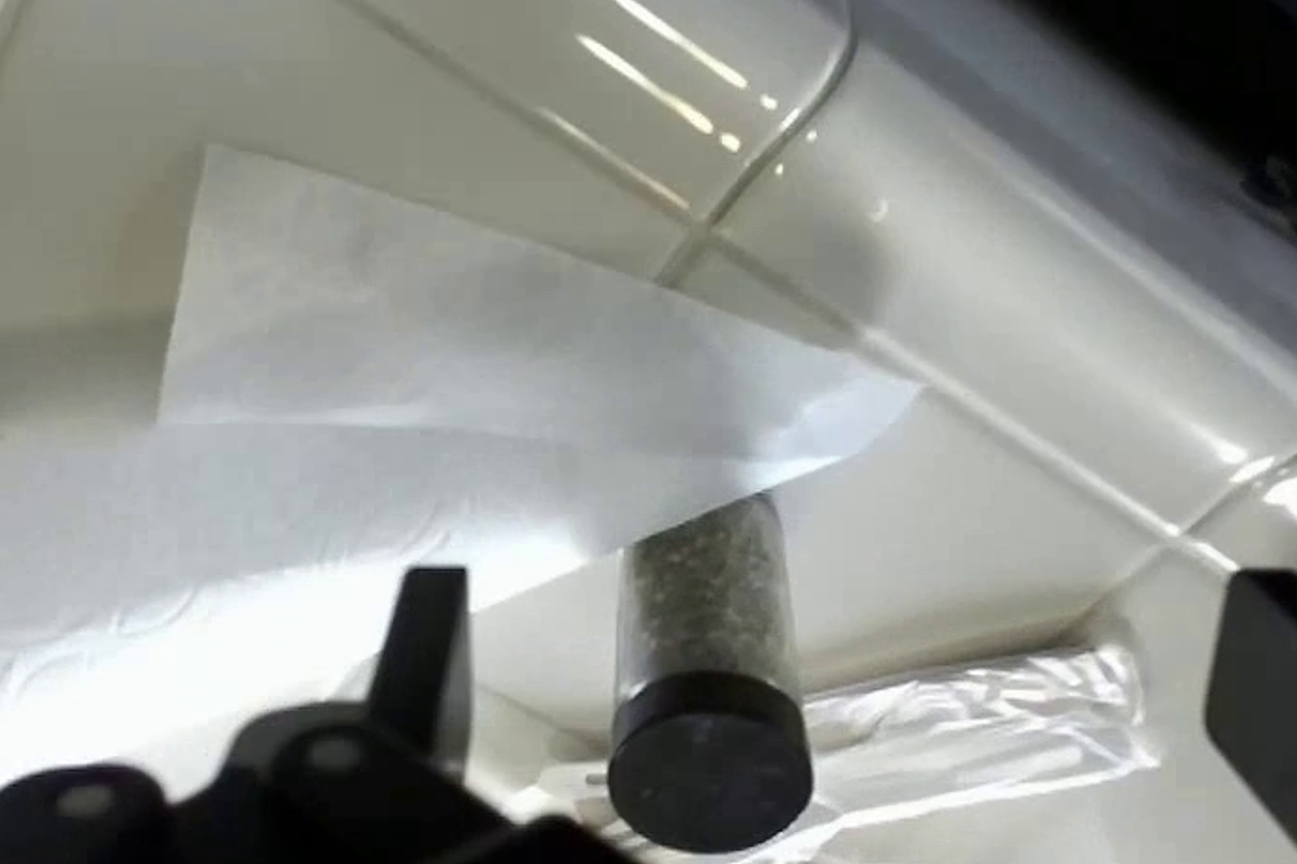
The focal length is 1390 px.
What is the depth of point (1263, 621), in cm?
14.8
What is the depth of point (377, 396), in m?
0.349
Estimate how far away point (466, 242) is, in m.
0.327
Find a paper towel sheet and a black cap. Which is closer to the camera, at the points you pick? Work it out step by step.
Paper towel sheet: pixel (449, 399), depth ≈ 35.0 cm
Black cap: pixel (709, 774), depth ≈ 29.5 cm
Depths: 29.5 < 35.0
Answer: black cap
